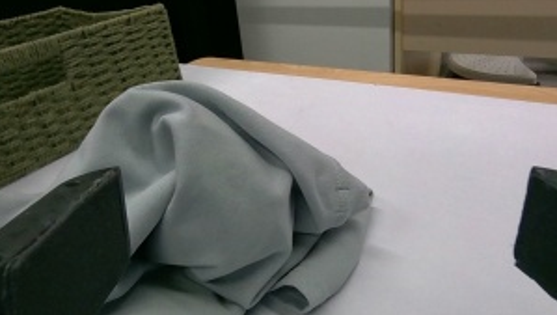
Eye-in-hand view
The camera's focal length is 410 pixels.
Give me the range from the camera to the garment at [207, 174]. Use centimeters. Roughly 20.7 cm from the viewpoint.
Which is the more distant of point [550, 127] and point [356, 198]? Point [550, 127] is deeper.
